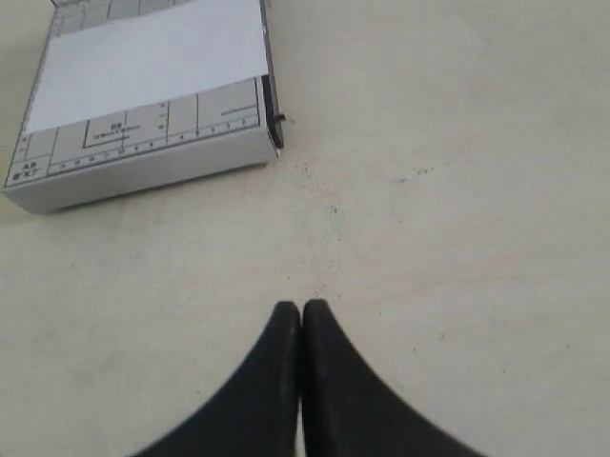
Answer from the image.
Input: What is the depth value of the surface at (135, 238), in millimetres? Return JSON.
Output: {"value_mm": 306}
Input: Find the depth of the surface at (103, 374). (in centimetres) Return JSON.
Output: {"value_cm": 26}
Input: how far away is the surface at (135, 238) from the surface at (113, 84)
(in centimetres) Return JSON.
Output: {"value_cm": 12}
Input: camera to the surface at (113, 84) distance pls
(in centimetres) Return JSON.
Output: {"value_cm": 34}
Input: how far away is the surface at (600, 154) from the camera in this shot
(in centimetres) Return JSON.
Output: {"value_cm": 26}
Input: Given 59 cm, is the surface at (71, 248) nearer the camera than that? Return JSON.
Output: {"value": true}
